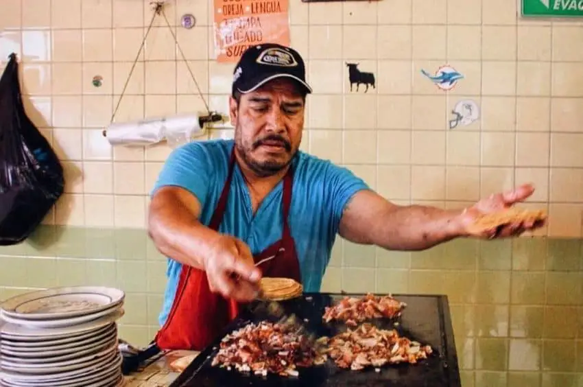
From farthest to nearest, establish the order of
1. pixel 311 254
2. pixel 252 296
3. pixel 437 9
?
pixel 437 9
pixel 311 254
pixel 252 296

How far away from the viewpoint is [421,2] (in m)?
2.45

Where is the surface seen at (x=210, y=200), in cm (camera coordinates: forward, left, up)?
(172, 23, -2)

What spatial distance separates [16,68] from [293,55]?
155 cm

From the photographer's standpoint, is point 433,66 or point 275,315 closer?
point 275,315

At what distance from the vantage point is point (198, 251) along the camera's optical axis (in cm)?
119

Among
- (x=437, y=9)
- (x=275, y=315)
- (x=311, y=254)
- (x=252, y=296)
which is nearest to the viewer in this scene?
(x=252, y=296)

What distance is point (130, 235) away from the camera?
8.70ft

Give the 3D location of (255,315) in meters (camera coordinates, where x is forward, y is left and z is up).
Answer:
(1.45, 0.09, -0.29)

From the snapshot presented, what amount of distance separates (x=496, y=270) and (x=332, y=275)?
681 millimetres

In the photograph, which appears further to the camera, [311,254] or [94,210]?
[94,210]

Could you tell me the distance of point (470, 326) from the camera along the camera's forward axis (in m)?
2.51

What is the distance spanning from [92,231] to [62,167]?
0.32m

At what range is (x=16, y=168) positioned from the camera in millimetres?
2527

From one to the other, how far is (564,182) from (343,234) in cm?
115

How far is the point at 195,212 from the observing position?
1578mm

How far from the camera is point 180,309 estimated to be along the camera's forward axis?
59.7 inches

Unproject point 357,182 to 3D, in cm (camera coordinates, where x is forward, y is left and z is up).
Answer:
(182, -20, 3)

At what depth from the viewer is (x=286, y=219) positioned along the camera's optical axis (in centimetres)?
176

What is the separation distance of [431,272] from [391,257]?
0.59 ft

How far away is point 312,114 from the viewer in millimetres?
2525

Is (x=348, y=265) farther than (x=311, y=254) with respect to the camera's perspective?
Yes

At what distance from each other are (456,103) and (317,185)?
95 cm
